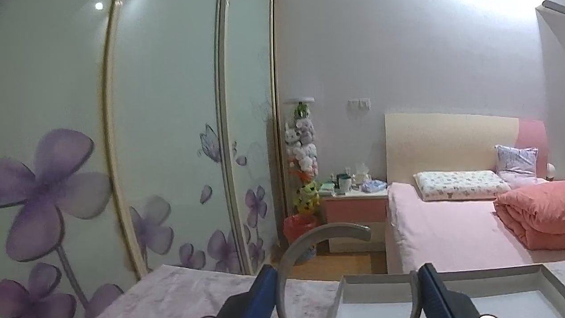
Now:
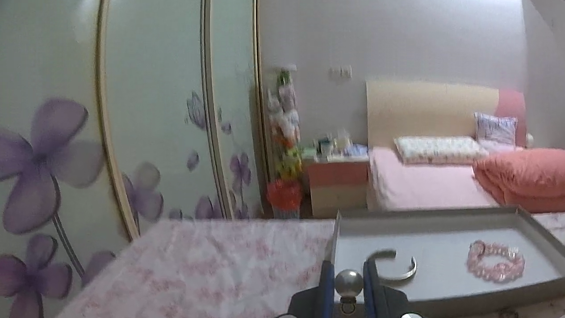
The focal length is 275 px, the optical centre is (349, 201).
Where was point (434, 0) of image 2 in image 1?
[451, 28]
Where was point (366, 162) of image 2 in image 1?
[385, 197]
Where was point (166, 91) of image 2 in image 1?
[178, 123]
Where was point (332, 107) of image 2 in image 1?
[350, 140]
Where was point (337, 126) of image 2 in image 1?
[356, 160]
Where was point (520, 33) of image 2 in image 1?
[538, 59]
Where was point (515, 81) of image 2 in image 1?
[535, 109]
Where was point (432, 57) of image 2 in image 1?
[451, 87]
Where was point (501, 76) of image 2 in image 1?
[520, 104]
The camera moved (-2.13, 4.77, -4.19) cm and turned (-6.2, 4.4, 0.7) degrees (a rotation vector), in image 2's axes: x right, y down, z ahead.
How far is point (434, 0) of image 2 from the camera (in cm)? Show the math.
Same point in image 1: (451, 28)
Lens distortion: too large to triangulate
Depth: about 179.0 cm
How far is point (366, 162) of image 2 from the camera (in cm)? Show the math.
Same point in image 1: (385, 197)
Lens distortion: small
Corrected for the turn = (385, 197) rotated by (6.2, -4.4, -0.7) degrees = (364, 167)
Shift in y = 167 - 162 = 5 px, too small to triangulate
Depth: about 195.7 cm
